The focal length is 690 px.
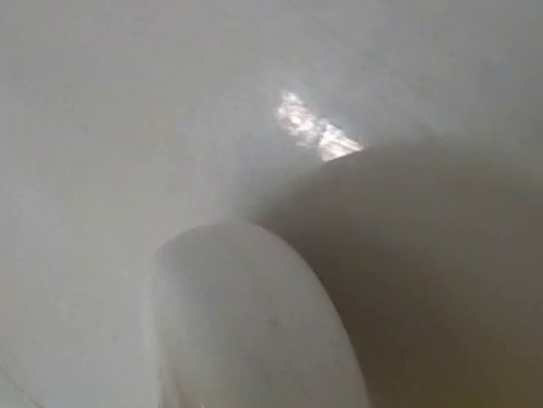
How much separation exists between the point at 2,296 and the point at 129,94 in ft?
0.30

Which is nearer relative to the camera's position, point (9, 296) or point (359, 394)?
point (359, 394)

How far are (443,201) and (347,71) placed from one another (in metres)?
0.02

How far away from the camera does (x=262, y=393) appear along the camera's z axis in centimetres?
7.2

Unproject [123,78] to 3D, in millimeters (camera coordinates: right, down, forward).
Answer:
(-24, -20, 112)

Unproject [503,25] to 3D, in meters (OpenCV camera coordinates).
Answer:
(0.023, -0.018, 0.068)

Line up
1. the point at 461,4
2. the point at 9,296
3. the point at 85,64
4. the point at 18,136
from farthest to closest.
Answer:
1. the point at 9,296
2. the point at 18,136
3. the point at 85,64
4. the point at 461,4

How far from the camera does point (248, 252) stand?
8.2 centimetres

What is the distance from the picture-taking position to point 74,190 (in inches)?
5.28

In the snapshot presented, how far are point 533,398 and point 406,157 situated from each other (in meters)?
0.03

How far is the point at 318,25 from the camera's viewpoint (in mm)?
83

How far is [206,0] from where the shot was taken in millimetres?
94

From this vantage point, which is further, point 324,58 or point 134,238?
point 134,238

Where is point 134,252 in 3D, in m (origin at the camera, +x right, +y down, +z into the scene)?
(-0.026, 0.009, 0.128)

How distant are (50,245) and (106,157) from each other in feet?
0.12

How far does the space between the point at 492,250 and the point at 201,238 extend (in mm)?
34

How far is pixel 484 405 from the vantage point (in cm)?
8.7

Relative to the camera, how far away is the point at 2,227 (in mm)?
163

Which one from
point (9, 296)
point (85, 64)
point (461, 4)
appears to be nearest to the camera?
point (461, 4)

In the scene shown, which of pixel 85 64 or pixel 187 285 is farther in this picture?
pixel 85 64

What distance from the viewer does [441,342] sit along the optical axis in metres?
0.09

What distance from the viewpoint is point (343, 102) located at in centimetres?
8.5

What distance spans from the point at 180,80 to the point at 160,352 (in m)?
0.04
